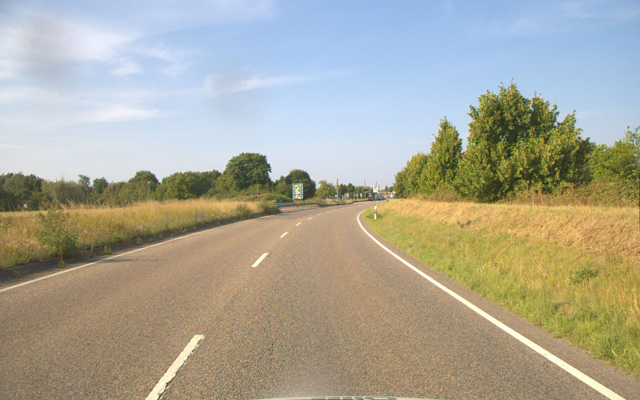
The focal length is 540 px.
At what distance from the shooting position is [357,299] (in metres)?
8.20

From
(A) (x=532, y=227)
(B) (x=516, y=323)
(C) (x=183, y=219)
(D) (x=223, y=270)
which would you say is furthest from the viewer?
(C) (x=183, y=219)

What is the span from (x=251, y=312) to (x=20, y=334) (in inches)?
105

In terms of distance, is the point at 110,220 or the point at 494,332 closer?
the point at 494,332

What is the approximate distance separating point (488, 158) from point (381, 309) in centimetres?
1682

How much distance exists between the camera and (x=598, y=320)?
634cm

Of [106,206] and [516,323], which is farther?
[106,206]

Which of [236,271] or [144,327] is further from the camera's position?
[236,271]

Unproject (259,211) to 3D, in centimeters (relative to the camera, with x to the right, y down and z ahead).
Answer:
(-539, 111, 4382)

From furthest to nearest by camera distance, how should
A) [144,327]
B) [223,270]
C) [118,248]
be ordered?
[118,248]
[223,270]
[144,327]

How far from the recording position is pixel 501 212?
15.1 metres

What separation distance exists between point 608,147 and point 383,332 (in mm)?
36713

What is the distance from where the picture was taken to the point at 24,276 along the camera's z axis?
391 inches

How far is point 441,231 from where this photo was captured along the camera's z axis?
1692 centimetres

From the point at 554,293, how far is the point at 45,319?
6980 millimetres

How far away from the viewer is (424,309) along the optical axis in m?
7.53

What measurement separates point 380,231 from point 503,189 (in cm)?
555

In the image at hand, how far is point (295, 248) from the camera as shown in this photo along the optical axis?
53.7 ft

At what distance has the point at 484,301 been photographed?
27.1 feet

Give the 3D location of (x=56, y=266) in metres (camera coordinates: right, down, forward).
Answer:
(-5.64, 1.40, 11.30)

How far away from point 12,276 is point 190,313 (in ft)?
15.4

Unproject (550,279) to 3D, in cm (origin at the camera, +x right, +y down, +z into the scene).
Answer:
(377, 132, 901)

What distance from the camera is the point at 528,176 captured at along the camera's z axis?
22.6 m
